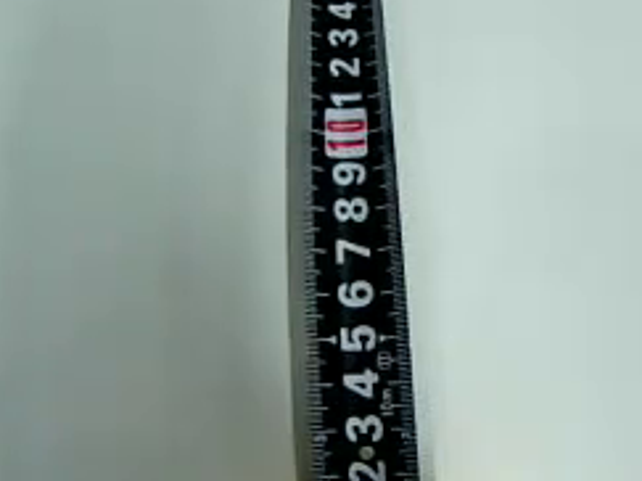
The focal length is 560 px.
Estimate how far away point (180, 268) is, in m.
0.136
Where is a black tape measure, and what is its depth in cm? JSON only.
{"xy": [360, 410], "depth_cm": 11.6}
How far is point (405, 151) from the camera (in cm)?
14.9
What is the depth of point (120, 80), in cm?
15.0
